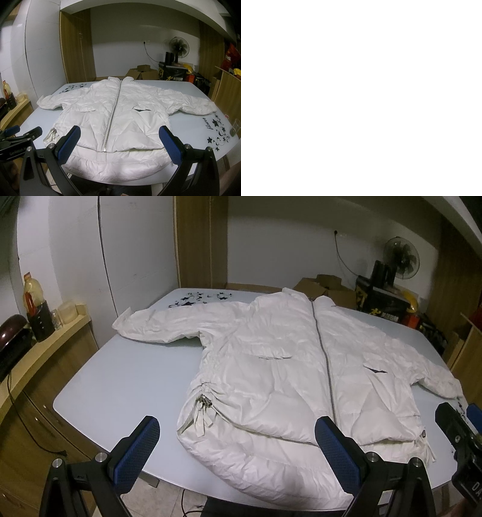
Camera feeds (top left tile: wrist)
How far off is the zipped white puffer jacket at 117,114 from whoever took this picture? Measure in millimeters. 402
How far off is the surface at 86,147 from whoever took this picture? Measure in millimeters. 266
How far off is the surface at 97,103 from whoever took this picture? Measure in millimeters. 485
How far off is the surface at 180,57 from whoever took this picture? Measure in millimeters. 1472
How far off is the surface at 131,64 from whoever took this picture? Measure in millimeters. 1952
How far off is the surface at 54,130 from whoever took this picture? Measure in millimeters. 295
